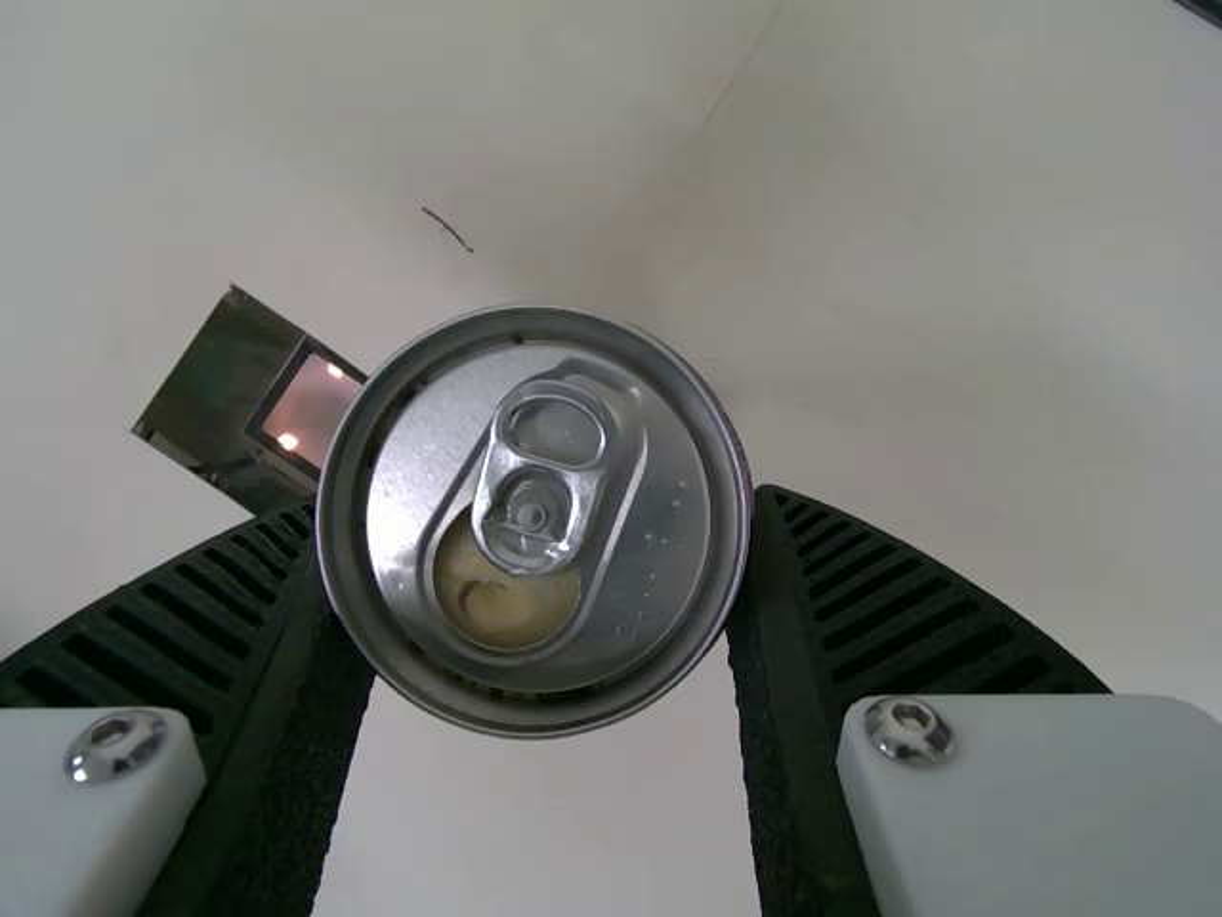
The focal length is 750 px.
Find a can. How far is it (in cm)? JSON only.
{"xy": [657, 575], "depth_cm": 9.7}
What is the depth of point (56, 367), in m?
0.249
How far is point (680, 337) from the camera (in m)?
0.248
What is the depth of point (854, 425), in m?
0.247
